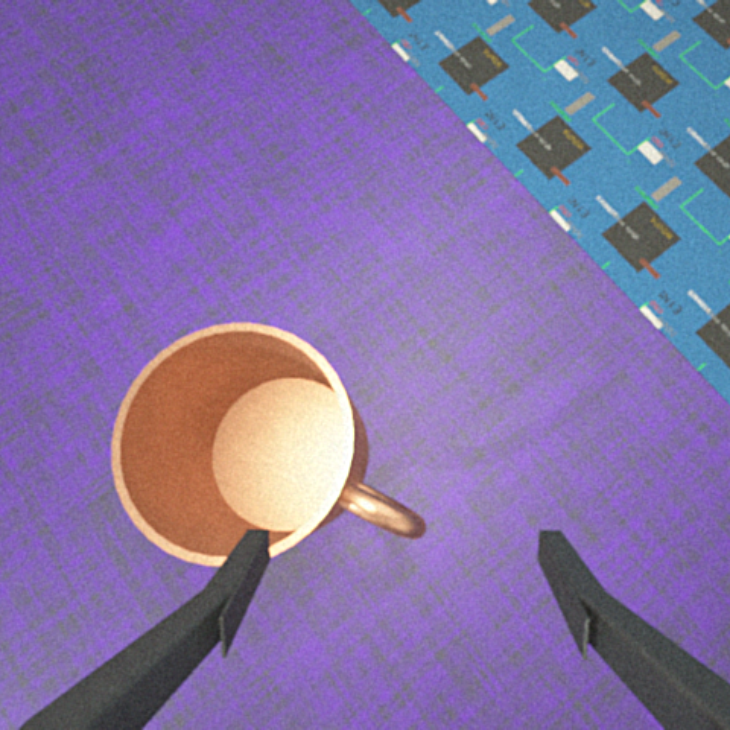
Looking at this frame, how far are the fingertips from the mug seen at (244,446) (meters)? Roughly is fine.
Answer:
0.16m
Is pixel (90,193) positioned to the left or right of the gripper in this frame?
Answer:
left
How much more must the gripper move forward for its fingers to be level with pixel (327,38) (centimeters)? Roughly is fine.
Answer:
24cm
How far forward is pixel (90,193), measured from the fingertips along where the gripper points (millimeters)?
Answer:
197mm
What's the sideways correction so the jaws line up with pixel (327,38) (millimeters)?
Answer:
52mm left
